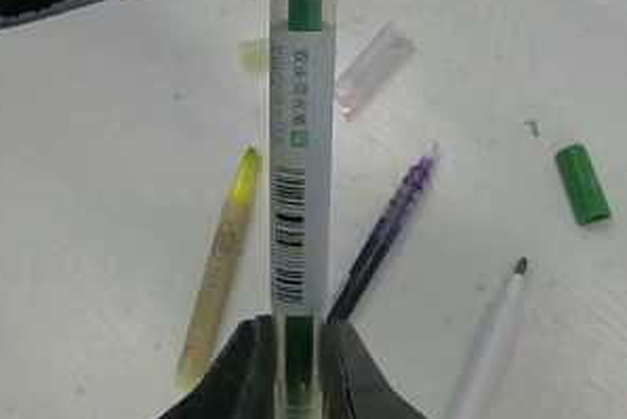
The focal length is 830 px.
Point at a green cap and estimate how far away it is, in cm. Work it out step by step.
Location: (590, 205)
Endpoints: (568, 148), (596, 221)
Span in pixels = sqrt((596 - 568)^2 + (221 - 148)^2) = 78 px
Actual span: about 3.0 cm
Depth = focal length * actual span / span in pixels = 830 * 3.0 / 78 = 31.9 cm
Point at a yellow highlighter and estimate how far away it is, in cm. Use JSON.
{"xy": [226, 251], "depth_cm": 35.2}
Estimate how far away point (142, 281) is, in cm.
36.5
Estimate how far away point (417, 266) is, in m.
0.336
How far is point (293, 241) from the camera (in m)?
0.132
